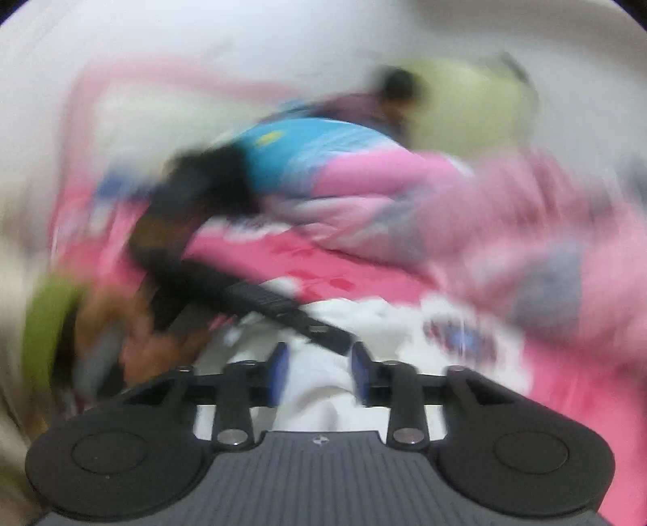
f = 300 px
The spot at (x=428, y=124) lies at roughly 204.0cm from the camera.
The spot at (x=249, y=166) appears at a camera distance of 82.4cm.
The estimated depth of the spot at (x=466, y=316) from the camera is 44.0cm.
